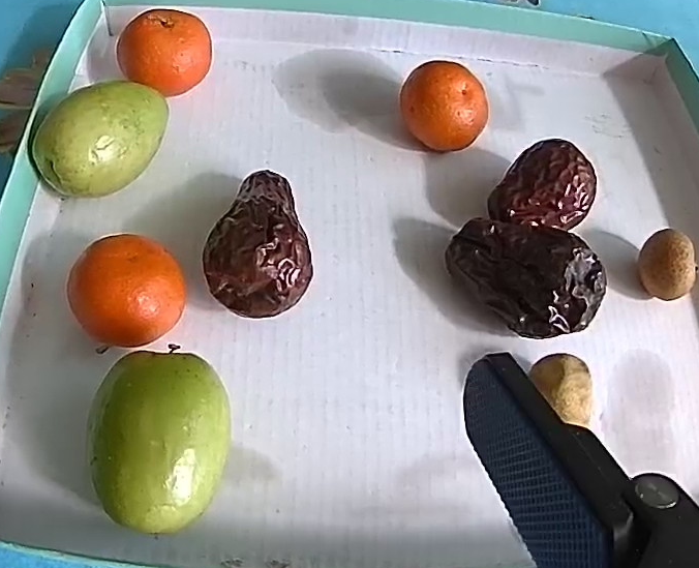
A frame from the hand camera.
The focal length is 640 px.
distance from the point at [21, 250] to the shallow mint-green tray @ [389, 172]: 13.8 cm
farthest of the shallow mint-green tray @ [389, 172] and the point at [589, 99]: the point at [589, 99]
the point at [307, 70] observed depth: 26.4 cm
